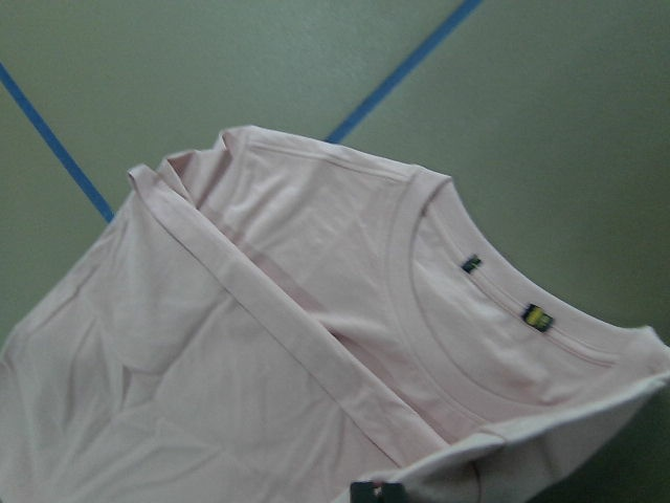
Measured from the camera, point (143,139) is 15.3 inches away.
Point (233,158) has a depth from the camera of 14.4 inches.
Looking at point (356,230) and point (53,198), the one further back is point (53,198).
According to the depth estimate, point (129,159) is 15.3 inches from the camera.
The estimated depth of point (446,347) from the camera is 12.1 inches.
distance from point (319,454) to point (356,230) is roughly 5.9 inches
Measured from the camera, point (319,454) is 12.4 inches away.
